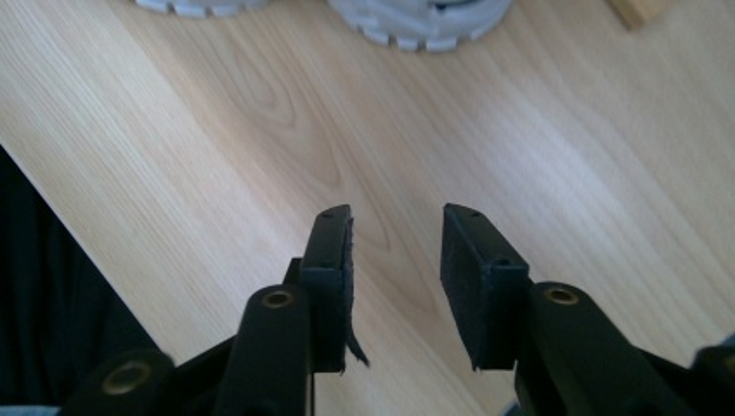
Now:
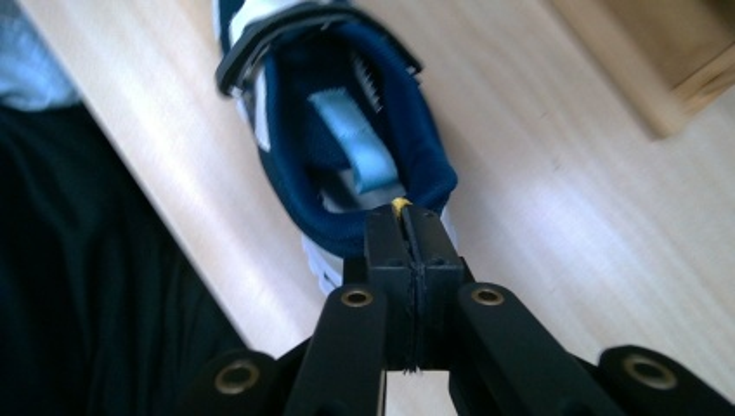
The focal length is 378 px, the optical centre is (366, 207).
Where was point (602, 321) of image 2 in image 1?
[557, 258]
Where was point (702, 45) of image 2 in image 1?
out of view
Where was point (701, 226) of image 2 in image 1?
[680, 138]
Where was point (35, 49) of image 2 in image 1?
out of view
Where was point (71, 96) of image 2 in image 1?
out of view
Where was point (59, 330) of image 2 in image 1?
out of view
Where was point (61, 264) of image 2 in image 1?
out of view
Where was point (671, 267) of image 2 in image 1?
[642, 191]
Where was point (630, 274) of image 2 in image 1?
[592, 201]
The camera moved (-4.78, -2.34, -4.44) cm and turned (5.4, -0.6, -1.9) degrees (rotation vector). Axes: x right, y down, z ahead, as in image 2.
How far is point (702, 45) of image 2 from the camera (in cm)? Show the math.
In image 1: out of view, so can't triangulate
Depth by eye ≈ 24.1 cm
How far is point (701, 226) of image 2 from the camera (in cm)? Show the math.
In image 1: (680, 138)
Lens distortion: small
With the camera's turn undone = (680, 138) rotated by (-5.4, 0.6, 1.9) degrees = (685, 184)
Disparity in y = 184 − 226 = -42 px
Pixels from centre = 184 − 207 = -23 px
Depth = (focal length × move down − pixels from centre × move ahead) / disparity = (378 × (-2.34) − (-23) × (-4.44)) / (-42) = (-884.52 − 102.12) / (-42) = -986.64 / (-42) = 23.5 cm
